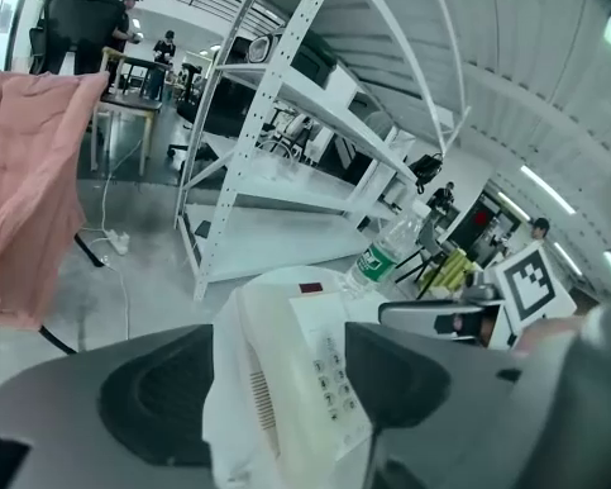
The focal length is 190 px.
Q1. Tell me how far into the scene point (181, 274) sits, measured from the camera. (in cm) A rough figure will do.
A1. about 92 centimetres

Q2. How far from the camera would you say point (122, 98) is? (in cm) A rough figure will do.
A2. about 59 centimetres

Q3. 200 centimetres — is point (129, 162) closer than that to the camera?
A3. yes

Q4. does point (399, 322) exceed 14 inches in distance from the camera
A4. no

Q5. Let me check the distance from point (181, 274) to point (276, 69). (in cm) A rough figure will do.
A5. about 104 centimetres

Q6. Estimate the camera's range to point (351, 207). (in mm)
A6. about 1223 millimetres

